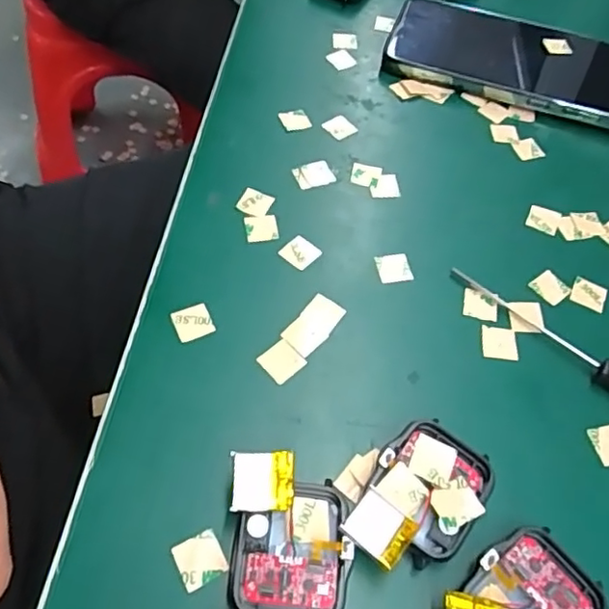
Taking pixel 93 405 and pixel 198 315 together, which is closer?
pixel 198 315

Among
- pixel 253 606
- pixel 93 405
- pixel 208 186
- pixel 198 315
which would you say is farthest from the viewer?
pixel 93 405

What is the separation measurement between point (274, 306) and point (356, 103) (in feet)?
0.491

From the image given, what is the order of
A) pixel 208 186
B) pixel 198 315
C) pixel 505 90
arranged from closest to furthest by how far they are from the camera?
1. pixel 198 315
2. pixel 208 186
3. pixel 505 90

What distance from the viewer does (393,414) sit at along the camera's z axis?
250mm

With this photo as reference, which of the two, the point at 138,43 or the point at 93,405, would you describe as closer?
the point at 93,405

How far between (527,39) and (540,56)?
0.047ft

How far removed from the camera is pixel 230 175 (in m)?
0.314

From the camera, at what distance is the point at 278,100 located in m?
0.348

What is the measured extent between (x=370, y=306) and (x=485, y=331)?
0.052m

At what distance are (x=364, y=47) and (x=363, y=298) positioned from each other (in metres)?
0.191

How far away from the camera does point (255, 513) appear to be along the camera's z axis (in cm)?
21.5

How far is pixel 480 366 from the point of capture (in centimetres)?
26.8

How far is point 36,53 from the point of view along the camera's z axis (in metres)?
0.906

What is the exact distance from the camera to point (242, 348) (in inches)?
10.31

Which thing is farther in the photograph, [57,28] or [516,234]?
[57,28]

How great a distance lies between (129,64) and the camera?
836 mm

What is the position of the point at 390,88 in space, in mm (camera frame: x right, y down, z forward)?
(52, -131, 363)

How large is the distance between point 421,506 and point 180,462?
9.0cm

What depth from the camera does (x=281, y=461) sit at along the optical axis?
218 mm

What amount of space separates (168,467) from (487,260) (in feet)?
0.566

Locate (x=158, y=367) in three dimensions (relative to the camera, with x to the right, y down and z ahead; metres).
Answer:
(-0.060, 0.026, 0.254)

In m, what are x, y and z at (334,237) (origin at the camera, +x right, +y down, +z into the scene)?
(0.015, -0.033, 0.296)
